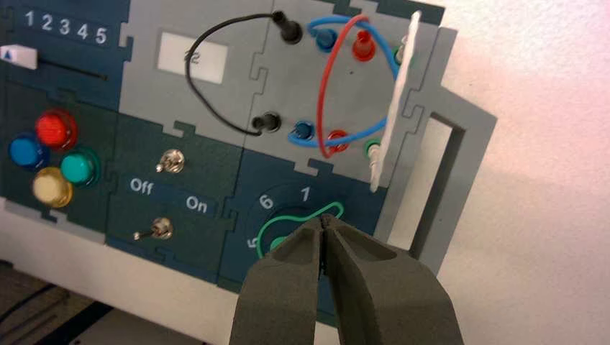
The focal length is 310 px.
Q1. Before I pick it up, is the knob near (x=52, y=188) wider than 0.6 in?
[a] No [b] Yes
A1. b

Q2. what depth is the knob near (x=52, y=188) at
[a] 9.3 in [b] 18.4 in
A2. a

